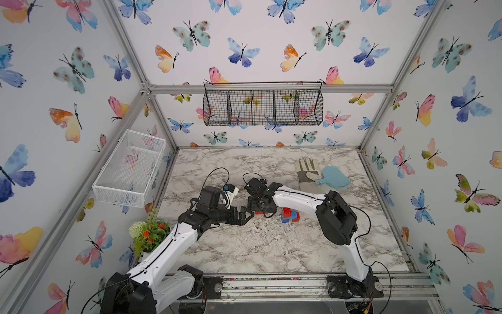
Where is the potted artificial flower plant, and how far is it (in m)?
(147, 235), 0.691 m
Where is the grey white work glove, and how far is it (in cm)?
(311, 167), 112.3 cm
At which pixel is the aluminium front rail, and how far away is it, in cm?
(287, 286), 76.4 cm
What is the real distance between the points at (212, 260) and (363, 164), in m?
0.980
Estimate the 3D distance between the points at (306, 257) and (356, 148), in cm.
77.8
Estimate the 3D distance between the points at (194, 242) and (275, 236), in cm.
42.5
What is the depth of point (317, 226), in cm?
91.7
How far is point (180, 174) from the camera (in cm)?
110.6
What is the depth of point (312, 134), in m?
1.200
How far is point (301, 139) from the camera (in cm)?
123.8
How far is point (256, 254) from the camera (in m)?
0.834
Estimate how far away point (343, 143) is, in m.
1.262
